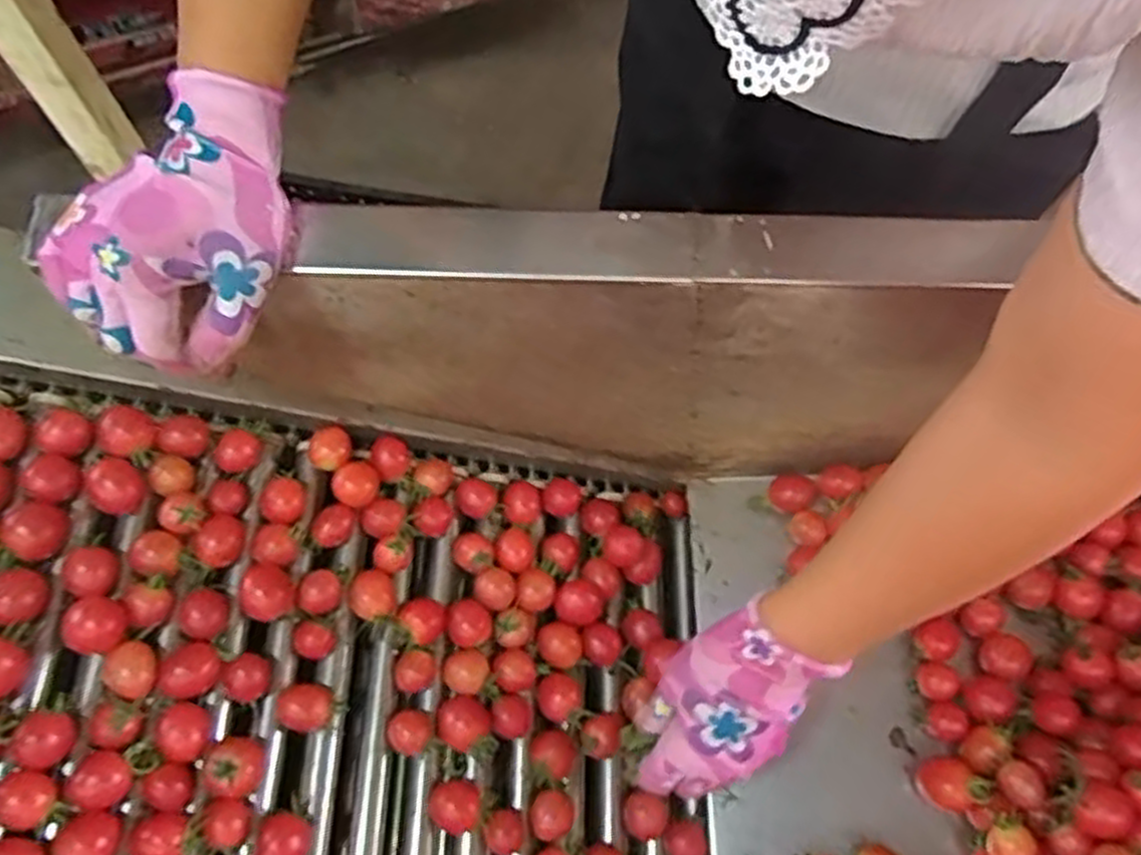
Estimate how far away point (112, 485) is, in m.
0.455
